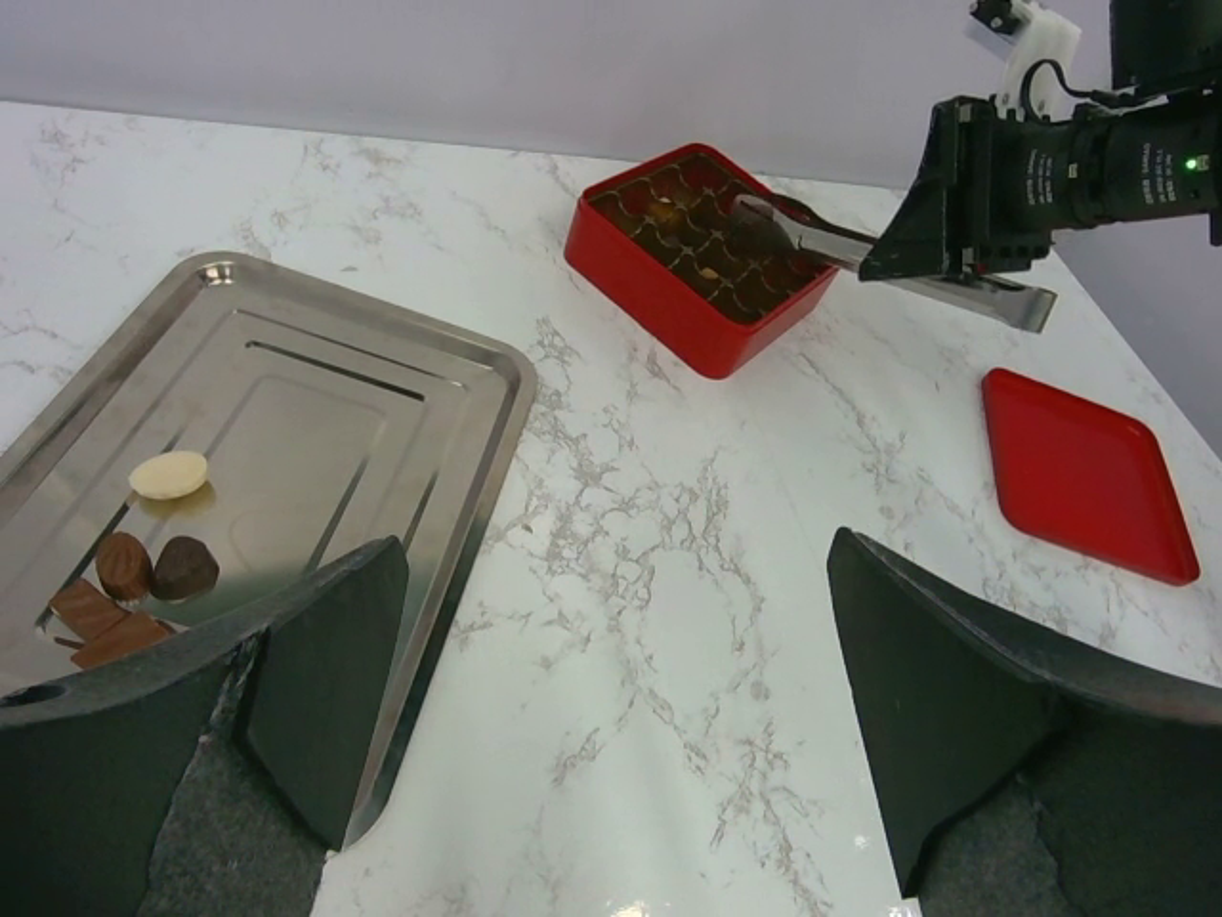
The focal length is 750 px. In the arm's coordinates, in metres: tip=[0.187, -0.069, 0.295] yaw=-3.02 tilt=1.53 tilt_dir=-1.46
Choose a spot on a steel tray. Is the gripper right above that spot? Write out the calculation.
Steel tray: pixel (344, 381)
Going straight down, the gripper lands at: (463, 837)
Error right in the picture ≈ -0.116 m
Error up in the picture ≈ 0.273 m
Picture right, in the arm's axes = (cos(yaw), sin(yaw)) = (cos(-3.02), sin(-3.02)) = (-0.993, -0.121)
Picture up, in the arm's axes = (-sin(yaw), cos(yaw)) = (0.121, -0.993)
Move = error right × picture right + error up × picture up = -0.116 × (-0.993, -0.121) + 0.273 × (0.121, -0.993) = (0.148, -0.257) m
Target = tip + move = (0.187, -0.069) + (0.148, -0.257) = (0.335, -0.326) m
Length of the move = √(0.148² + (-0.257)²) = 0.297 m
Lined up (within 0.02 m)? 0.297 ≥ 0.02, so no
